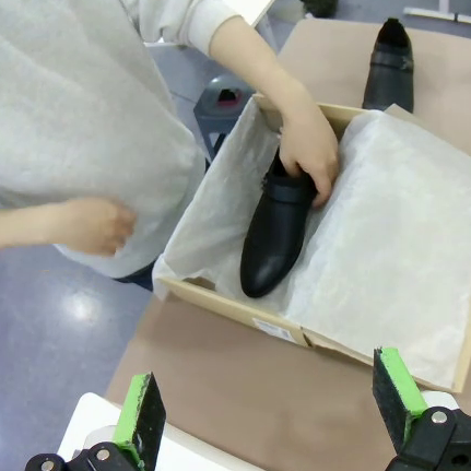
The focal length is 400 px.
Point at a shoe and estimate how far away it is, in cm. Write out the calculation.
Position in the image: (272, 248)
Opposite edges: (256, 297), (294, 177)
Size in pixels = √((294 - 256)² + (297 - 177)²) = 126 px
Physical size ≈ 17.8 cm
Distance from the camera = focal length · physical size / size in pixels = 400 · 17.8 / 126 = 56.5 cm
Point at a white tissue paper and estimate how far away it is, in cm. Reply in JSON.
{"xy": [384, 273], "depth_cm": 46.9}
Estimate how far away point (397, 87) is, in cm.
63.4
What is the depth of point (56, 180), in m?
0.51
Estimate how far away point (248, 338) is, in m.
0.56
